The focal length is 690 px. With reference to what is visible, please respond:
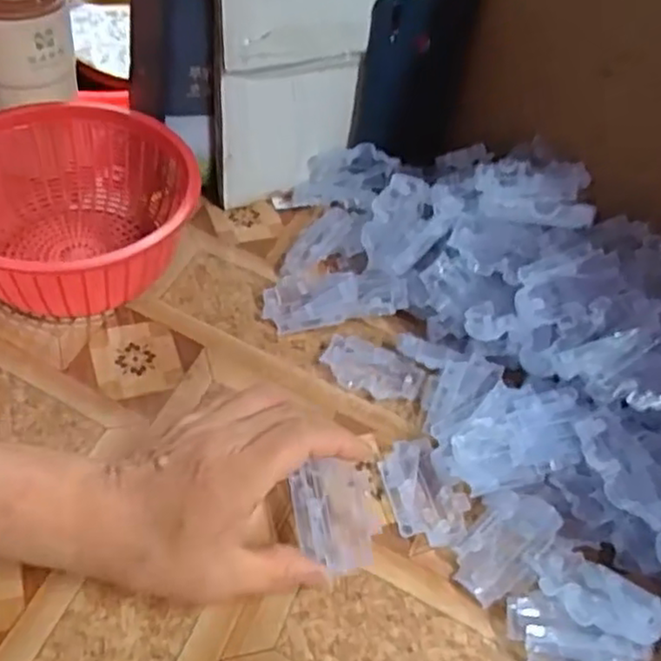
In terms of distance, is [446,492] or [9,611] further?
[446,492]

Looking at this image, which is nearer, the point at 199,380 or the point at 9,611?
the point at 9,611

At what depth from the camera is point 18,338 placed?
466mm

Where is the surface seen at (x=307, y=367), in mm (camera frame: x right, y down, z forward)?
(-19, 28, 483)

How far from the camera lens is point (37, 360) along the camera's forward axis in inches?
17.99

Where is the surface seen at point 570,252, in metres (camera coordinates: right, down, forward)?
(0.146, -0.046, 0.446)

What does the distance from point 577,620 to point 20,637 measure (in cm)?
28.5

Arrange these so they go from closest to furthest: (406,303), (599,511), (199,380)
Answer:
1. (599,511)
2. (199,380)
3. (406,303)

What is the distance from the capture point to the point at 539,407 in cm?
40.2

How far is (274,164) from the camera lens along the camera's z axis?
1.892 feet

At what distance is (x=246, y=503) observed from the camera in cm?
32.6

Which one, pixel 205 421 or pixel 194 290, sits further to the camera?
pixel 194 290

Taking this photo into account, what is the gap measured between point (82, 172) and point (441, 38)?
1.012 feet

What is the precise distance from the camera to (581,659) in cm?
35.5

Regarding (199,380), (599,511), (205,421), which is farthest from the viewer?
(199,380)

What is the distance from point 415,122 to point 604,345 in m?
0.264

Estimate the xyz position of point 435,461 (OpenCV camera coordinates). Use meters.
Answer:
(0.061, 0.082, 0.423)

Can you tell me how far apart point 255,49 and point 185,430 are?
0.289m

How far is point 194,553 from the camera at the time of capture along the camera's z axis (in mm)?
322

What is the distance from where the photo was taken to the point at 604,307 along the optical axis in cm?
43.8

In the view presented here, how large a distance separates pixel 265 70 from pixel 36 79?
17.1 cm

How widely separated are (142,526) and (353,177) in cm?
36.8

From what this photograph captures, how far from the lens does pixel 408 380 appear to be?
1.558 feet
